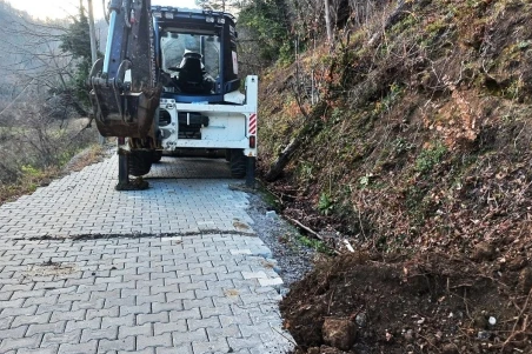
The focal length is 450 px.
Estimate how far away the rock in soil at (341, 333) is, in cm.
296.7
